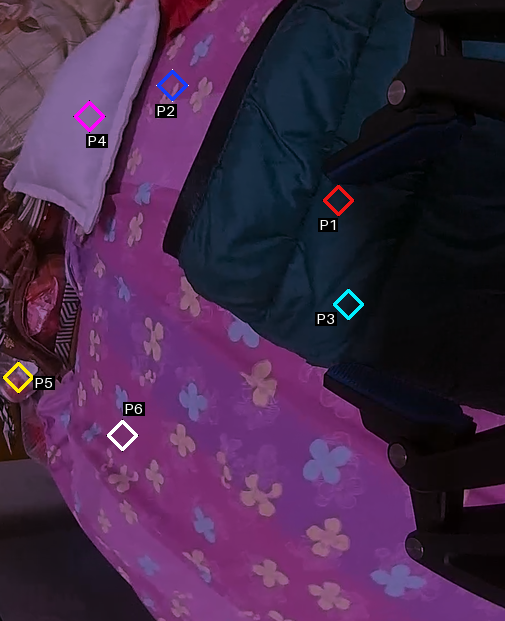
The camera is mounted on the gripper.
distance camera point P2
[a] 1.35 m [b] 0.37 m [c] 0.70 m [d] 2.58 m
[b] 0.37 m
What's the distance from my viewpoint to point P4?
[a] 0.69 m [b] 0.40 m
[b] 0.40 m
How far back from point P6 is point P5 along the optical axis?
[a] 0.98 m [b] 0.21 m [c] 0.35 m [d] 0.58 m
[b] 0.21 m
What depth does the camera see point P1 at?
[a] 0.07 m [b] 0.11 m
[b] 0.11 m
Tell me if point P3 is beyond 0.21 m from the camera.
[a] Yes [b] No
[b] No
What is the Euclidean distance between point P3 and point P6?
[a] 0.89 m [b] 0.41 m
[b] 0.41 m
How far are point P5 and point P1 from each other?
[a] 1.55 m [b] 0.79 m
[b] 0.79 m
